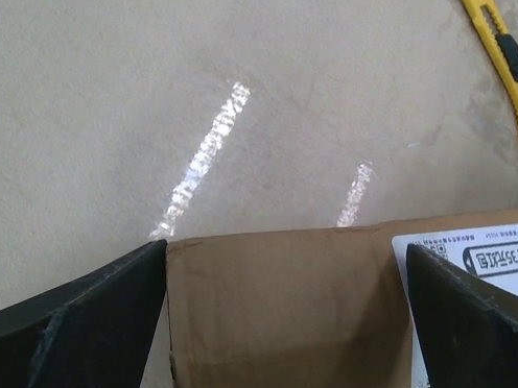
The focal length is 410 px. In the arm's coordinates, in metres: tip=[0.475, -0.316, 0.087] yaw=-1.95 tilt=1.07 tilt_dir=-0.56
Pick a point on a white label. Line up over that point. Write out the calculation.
White label: pixel (508, 256)
Spot straight below the gripper: (287, 252)
Gap right in the image ~ 0.095 m
Gap up in the image ~ -0.001 m
Image right, in the arm's axes = (cos(yaw), sin(yaw)) = (cos(-1.95), sin(-1.95)) = (-0.370, -0.929)
Image up, in the arm's axes = (-sin(yaw), cos(yaw)) = (0.929, -0.370)
Move = gap right * image right + gap up * image up = 0.095 * (-0.370, -0.929) + (-0.001) * (0.929, -0.370) = (-0.036, -0.088) m
New position = tip + move = (0.475, -0.316) + (-0.036, -0.088) = (0.439, -0.404) m
Length of the move = sqrt((-0.036)**2 + (-0.088)**2) = 0.095 m
Already lined up (within 0.02 m)? 0.095 >= 0.02, so no
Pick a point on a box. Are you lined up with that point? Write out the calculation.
Box: pixel (292, 325)
Spot straight below the gripper: (287, 252)
Gap right in the image ~ 0.000 m
Gap up in the image ~ -0.025 m
Image right, in the arm's axes = (cos(yaw), sin(yaw)) = (cos(-1.95), sin(-1.95)) = (-0.370, -0.929)
Image up, in the arm's axes = (-sin(yaw), cos(yaw)) = (0.929, -0.370)
Move = gap right * image right + gap up * image up = 0.000 * (-0.370, -0.929) + (-0.025) * (0.929, -0.370) = (-0.023, 0.009) m
New position = tip + move = (0.475, -0.316) + (-0.023, 0.009) = (0.452, -0.307) m
Length of the move = sqrt((-0.023)**2 + 0.009**2) = 0.025 m
Lined up (within 0.02 m)? 0.025 >= 0.02, so no
